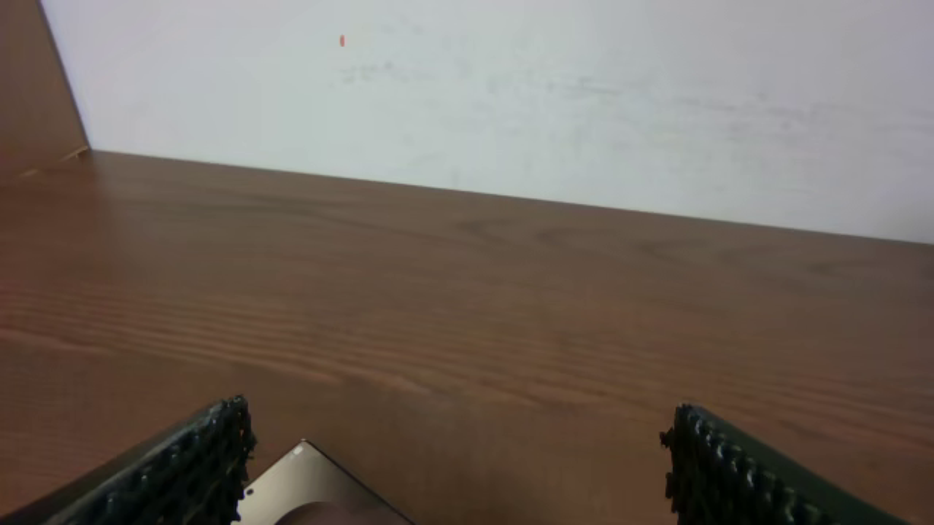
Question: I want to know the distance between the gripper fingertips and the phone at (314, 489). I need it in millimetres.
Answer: 187 mm

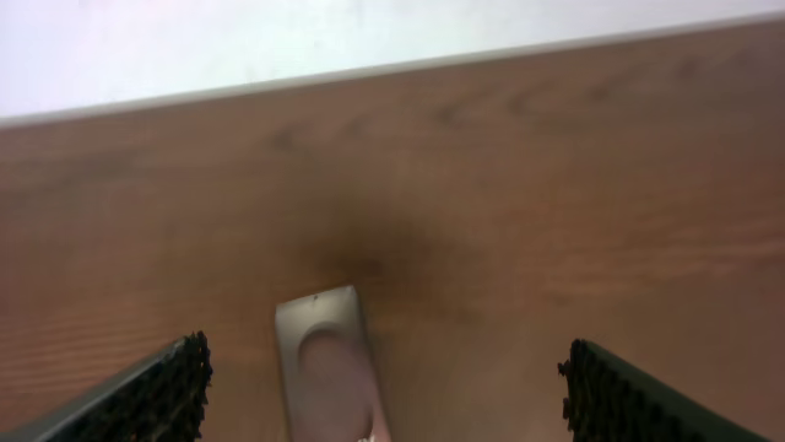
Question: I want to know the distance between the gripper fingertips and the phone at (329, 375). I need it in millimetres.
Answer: 263 mm

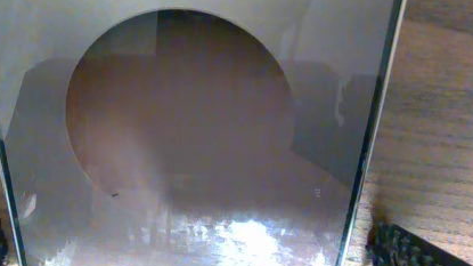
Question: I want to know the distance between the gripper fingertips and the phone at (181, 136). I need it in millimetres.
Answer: 34 mm

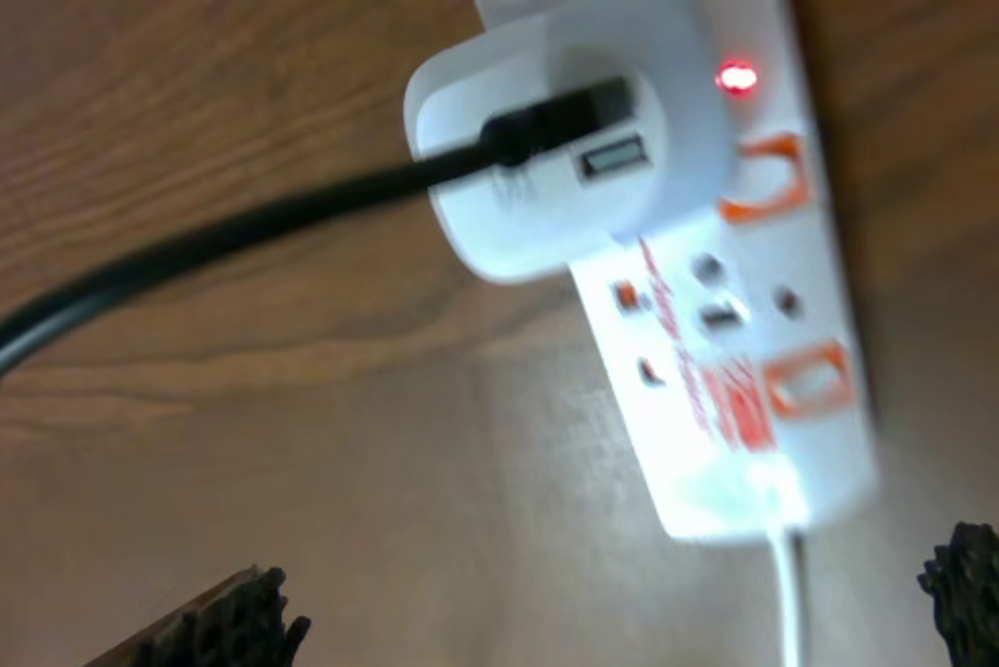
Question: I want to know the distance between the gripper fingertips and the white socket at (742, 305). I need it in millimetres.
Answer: 95 mm

